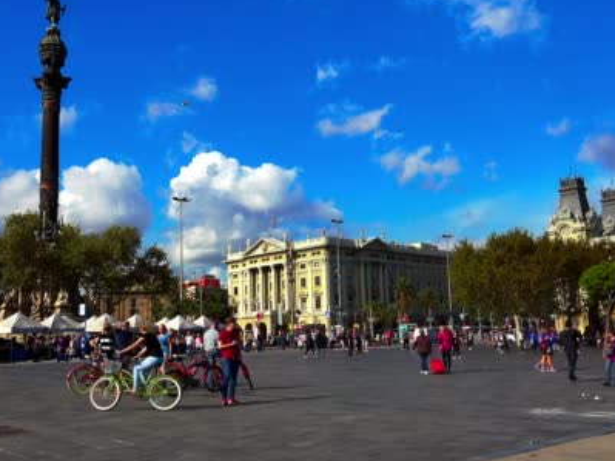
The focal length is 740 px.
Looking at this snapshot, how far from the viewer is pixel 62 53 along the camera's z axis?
5872cm

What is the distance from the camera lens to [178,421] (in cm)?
1238

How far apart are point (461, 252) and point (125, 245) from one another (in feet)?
107

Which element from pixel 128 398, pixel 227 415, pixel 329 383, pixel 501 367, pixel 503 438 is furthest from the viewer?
pixel 501 367

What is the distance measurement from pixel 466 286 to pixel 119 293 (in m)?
34.6

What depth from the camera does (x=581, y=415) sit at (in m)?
12.2

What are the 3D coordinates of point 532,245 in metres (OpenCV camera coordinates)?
(19.00, 1.31, 62.24)

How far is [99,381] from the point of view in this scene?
46.8ft

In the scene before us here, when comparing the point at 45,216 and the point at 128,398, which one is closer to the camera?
the point at 128,398

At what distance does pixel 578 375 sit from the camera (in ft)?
74.5

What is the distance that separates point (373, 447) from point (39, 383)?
55.7 ft

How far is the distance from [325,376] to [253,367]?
872cm

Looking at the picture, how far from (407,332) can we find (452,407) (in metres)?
49.7

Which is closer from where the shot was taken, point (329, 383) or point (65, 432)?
point (65, 432)

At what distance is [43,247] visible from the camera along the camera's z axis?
63.5 m

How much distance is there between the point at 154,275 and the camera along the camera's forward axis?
75667 millimetres

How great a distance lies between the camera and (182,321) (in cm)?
5073

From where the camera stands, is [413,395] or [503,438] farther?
[413,395]

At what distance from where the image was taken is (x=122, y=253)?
72.0 metres

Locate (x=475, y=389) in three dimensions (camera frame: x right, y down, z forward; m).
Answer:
(4.13, 3.91, 18.12)

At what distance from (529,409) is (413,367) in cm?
1651

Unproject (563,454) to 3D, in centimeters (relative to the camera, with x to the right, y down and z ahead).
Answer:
(295, 257, 848)

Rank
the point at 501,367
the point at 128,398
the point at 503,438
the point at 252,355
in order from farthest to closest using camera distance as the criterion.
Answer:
the point at 252,355
the point at 501,367
the point at 128,398
the point at 503,438
